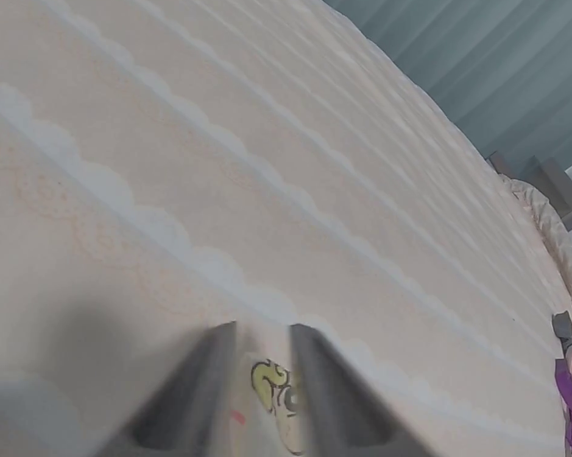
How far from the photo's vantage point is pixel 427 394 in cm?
17.8

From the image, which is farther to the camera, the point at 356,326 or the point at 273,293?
the point at 356,326

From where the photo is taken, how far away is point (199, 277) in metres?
0.123

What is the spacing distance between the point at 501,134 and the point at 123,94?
157.4 cm

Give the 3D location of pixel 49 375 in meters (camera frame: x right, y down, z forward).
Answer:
(-0.066, 0.046, 0.074)

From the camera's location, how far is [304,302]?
0.502 ft

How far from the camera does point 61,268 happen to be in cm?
9.0

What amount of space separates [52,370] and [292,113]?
0.750 ft

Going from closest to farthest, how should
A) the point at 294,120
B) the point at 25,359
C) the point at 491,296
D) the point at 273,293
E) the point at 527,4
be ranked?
1. the point at 25,359
2. the point at 273,293
3. the point at 294,120
4. the point at 491,296
5. the point at 527,4

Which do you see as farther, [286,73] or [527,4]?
[527,4]

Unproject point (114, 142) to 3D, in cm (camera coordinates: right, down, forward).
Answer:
(-7.6, -3.6, 12.4)

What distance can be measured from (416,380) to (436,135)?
57.3 cm

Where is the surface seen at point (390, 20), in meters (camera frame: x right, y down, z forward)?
(0.413, -0.759, 0.995)

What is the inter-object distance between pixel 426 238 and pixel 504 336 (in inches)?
6.06

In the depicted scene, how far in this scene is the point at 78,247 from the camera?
9.6 cm

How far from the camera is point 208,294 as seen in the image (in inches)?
4.83

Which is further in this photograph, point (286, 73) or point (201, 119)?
point (286, 73)

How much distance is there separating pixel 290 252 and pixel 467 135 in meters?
1.438

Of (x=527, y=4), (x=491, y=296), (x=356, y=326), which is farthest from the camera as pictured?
(x=527, y=4)

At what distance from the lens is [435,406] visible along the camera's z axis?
0.582ft

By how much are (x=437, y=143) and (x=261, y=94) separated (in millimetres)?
468

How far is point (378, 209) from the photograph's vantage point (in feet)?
0.832

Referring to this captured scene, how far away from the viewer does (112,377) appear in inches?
3.40
